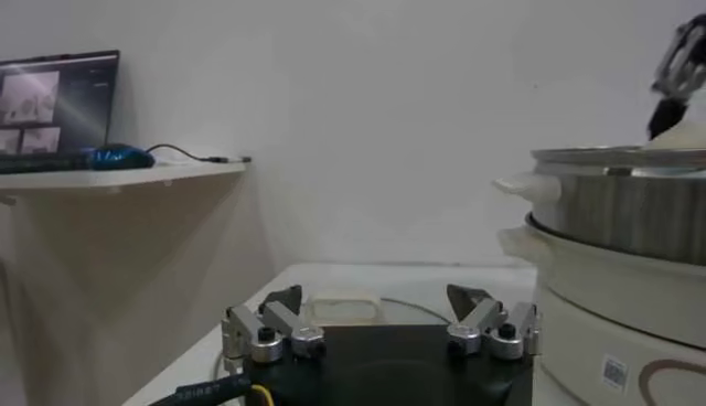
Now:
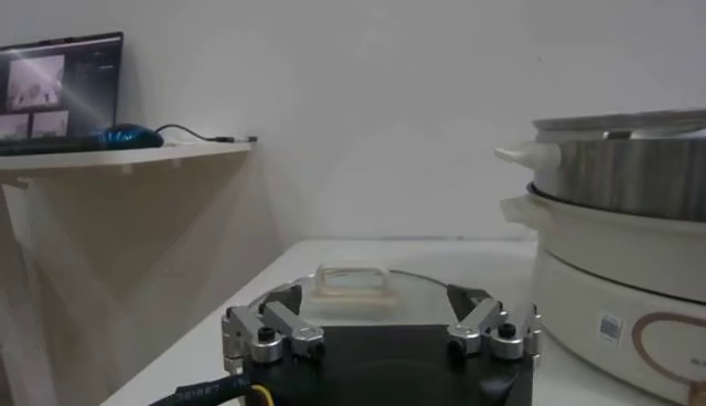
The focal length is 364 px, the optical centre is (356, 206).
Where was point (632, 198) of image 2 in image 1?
[633, 237]
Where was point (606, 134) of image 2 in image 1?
[606, 169]
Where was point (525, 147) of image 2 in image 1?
[524, 179]
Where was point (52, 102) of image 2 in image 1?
[44, 117]
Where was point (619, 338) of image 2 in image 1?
[624, 384]
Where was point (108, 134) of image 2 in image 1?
[97, 153]
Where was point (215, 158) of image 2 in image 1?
[208, 178]
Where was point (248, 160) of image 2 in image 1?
[242, 180]
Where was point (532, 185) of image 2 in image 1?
[530, 216]
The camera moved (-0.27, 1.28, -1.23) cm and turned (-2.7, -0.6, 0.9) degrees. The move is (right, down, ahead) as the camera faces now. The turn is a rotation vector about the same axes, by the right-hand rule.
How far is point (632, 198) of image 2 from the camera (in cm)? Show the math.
In image 1: (633, 237)
Lens distortion: small
With the camera's turn undone = (633, 237) rotated by (2.7, 0.6, -0.9) degrees = (639, 216)
Disparity in y = 216 − 198 = 18 px
Pixels from centre = 216 − 206 = 10 px
Depth = (focal length × move down − pixels from centre × move ahead) / disparity = (364 × 1.28 − 10 × (-1.23)) / 18 = (465.92 − (-12.3)) / 18 = 478.22 / 18 = 26.6 cm
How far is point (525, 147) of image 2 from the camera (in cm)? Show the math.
In image 1: (524, 179)
Lens distortion: small
With the camera's turn undone = (524, 179) rotated by (2.7, 0.6, -0.9) degrees = (529, 159)
Disparity in y = 159 − 147 = 12 px
Pixels from centre = 159 − 206 = -47 px
Depth = (focal length × move down − pixels from centre × move ahead) / disparity = (364 × 1.28 − (-47) × (-1.23)) / 12 = (465.92 − 57.81) / 12 = 408.11 / 12 = 34.0 cm
